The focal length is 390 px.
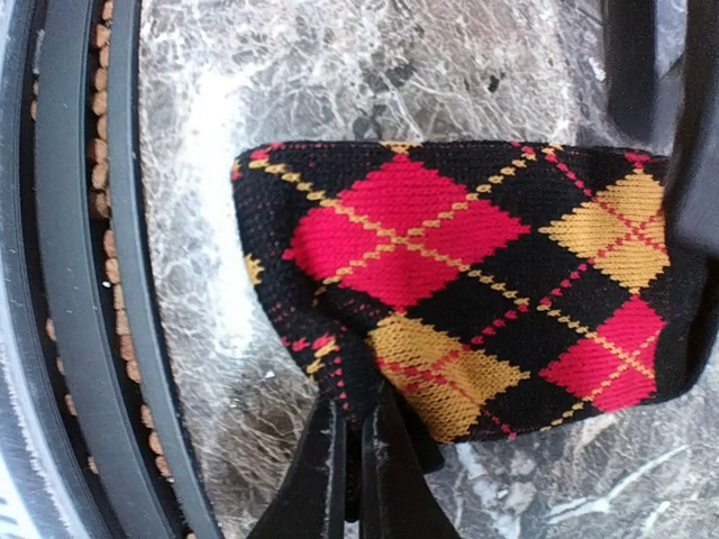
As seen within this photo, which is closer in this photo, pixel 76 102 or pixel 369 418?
pixel 369 418

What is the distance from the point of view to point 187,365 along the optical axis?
96 mm

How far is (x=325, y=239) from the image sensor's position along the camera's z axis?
78mm

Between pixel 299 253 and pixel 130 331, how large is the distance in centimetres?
5.7

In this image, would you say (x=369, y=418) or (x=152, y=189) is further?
(x=152, y=189)

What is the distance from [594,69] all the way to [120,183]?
14.5 cm

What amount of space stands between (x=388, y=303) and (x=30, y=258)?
0.359ft

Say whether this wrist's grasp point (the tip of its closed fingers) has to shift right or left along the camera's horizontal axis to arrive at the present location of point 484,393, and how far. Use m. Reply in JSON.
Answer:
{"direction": "right", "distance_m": 0.032}

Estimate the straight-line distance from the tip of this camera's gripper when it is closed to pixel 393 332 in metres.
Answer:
0.019

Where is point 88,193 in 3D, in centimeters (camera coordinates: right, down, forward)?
(-7.5, -2.2, 9.3)

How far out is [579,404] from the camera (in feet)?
0.285

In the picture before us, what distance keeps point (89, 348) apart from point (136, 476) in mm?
44

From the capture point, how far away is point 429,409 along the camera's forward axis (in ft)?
0.259

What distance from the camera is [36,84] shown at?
0.089 metres

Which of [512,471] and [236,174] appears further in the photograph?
[512,471]

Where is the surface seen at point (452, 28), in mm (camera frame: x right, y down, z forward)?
(29, -67, 90)

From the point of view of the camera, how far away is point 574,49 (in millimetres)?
91

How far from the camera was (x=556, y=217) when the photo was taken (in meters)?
0.083

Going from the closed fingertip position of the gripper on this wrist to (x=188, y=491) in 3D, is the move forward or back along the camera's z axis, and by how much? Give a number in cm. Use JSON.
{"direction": "forward", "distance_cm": 1.8}

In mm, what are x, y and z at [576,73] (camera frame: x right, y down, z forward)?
(69, -60, 92)

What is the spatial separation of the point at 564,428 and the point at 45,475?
0.578ft

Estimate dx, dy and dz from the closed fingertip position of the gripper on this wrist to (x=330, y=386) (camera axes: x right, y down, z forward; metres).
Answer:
(-0.005, -0.007, -0.008)

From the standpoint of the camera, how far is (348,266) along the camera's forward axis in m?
0.081

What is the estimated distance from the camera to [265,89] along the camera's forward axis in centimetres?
9.0

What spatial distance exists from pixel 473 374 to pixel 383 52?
0.279 ft
